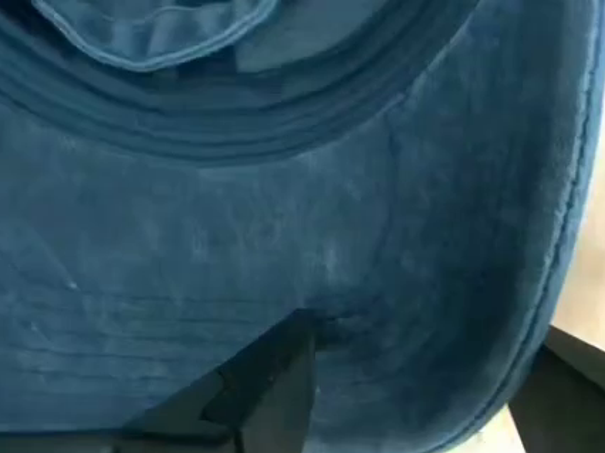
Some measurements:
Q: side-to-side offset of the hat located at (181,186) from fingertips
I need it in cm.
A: 5.6 cm left
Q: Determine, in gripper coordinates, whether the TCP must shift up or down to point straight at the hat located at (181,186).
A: up
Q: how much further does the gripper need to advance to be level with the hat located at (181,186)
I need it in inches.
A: roughly 0.6 in
